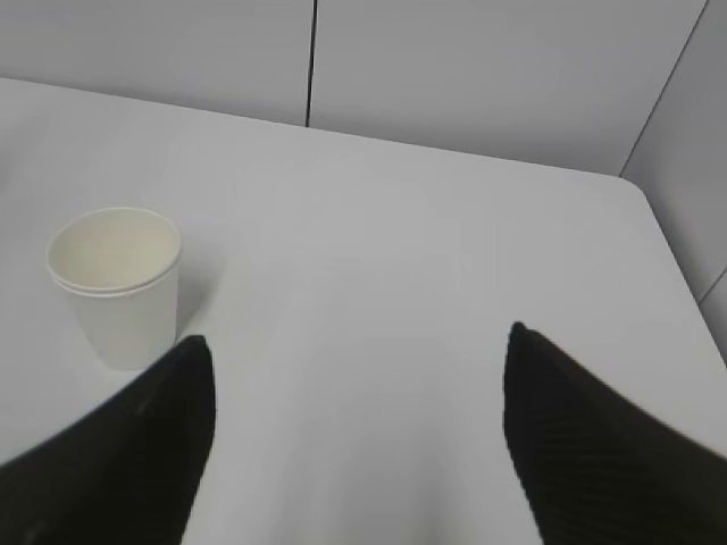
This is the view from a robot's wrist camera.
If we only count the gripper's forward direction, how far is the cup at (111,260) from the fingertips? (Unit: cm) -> Something like 22.5 centimeters.
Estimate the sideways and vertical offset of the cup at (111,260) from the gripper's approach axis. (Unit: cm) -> The gripper should go 15.3 centimeters to the left and 7.8 centimeters down.
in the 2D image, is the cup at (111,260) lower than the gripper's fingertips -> No.
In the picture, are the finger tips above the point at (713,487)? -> Yes.
